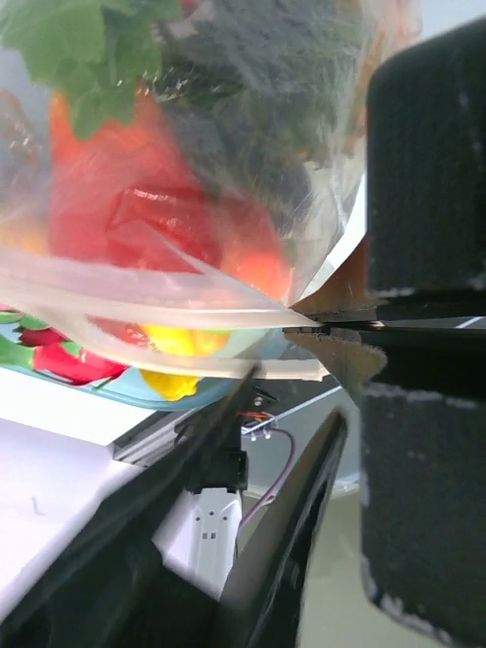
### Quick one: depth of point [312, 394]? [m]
0.610 meters.

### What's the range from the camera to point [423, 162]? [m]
0.031 meters.

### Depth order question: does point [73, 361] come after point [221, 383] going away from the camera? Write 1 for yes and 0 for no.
0

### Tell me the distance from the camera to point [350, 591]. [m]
2.063 meters.

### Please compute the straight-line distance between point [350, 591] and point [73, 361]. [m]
2.309 meters.

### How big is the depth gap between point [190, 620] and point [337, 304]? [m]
0.032 meters.

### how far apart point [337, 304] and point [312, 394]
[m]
0.536 meters.

